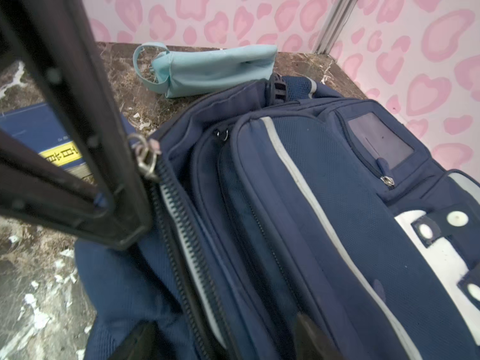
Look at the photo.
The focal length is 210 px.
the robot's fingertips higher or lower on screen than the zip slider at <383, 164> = Lower.
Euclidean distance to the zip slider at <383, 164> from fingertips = 10 in.
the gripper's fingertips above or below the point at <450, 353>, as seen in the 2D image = Above.
